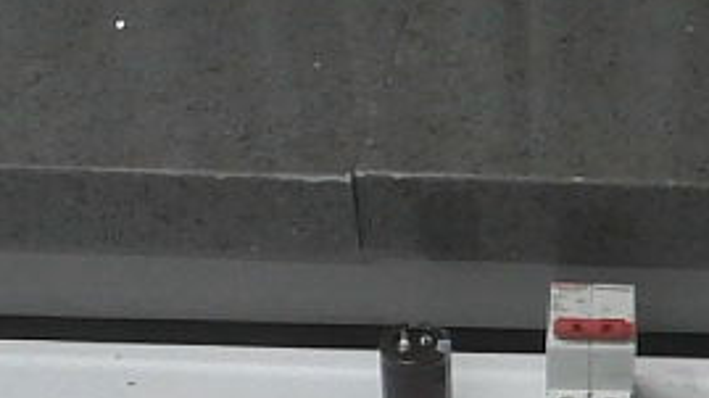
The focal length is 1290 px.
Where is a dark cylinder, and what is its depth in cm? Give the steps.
Location: (415, 349)
Opposite edges: (384, 391), (450, 389)
Size in pixels = √((450 − 384)² + (391 − 389)²) = 66 px
Physical size ≈ 2.7 cm
Depth = focal length × physical size ÷ size in pixels = 1290 × 2.7 ÷ 66 = 52.8 cm
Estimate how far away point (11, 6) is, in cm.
69.3
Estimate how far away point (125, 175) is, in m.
0.558
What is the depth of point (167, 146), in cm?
57.4
